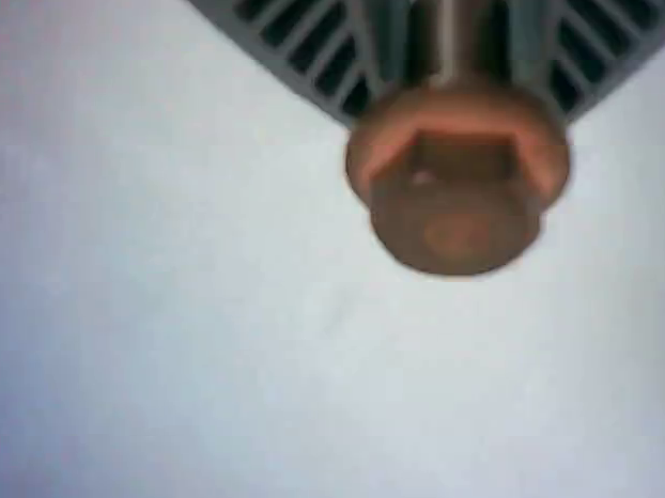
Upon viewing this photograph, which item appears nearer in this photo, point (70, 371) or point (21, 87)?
point (21, 87)

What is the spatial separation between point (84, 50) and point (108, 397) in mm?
145

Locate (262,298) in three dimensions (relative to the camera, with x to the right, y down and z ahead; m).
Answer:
(-0.027, 0.019, 0.189)

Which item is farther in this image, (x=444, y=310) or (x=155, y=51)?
(x=444, y=310)

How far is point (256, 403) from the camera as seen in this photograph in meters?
0.221

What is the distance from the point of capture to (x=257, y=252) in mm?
177

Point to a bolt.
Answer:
(454, 196)

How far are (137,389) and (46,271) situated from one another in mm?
66

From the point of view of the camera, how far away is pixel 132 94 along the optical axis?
0.466 ft

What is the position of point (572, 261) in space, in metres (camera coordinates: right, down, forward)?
(0.091, 0.005, 0.188)

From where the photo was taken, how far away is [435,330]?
0.203m

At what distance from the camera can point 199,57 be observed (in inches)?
5.42

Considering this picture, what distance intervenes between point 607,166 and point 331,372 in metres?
0.133

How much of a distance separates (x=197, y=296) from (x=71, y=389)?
0.248ft

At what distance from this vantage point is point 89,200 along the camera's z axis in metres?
0.160

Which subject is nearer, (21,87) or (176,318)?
(21,87)

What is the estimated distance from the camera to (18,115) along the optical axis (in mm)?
143

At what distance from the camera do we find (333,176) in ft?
0.532
